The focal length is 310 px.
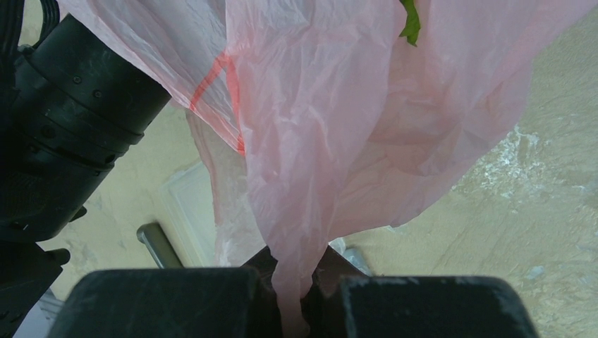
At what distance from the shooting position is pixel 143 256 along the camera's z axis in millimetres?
456

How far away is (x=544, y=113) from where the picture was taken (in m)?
0.194

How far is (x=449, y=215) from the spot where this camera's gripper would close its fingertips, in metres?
0.152

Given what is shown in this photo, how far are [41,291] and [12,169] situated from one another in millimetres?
72

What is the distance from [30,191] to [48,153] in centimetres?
2.0

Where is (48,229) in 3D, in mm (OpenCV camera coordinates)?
(-132, 29, 156)

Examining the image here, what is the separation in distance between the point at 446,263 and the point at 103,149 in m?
0.264

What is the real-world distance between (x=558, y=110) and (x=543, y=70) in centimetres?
2.7

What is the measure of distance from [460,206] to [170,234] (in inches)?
13.70

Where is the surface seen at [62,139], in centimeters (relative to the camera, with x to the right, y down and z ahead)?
(-11.2, -1.6, 14.0)

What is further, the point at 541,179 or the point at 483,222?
the point at 483,222

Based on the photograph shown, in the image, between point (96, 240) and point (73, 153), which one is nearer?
point (73, 153)

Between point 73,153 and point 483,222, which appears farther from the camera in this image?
point 483,222

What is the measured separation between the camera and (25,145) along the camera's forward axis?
0.136 metres

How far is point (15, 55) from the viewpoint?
13.6 centimetres

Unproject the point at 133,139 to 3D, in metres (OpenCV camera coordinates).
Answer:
(-0.091, -0.018, 0.162)

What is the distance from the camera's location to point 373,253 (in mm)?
288

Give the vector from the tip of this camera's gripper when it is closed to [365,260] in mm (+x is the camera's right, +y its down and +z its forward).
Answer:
(60, 58, 146)

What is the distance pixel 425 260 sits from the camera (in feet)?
0.881

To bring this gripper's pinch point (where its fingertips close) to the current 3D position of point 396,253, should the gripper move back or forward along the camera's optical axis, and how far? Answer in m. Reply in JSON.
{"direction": "forward", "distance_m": 0.130}

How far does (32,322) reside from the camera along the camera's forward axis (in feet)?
2.292

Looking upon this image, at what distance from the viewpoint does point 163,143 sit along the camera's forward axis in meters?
0.344

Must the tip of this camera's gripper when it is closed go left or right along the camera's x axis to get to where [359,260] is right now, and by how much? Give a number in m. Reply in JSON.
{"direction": "right", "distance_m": 0.054}

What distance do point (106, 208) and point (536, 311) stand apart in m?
0.523

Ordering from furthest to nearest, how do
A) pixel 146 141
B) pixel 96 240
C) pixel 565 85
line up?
pixel 96 240 → pixel 146 141 → pixel 565 85

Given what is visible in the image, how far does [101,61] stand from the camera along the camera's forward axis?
134 mm

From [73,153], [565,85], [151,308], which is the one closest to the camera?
[151,308]
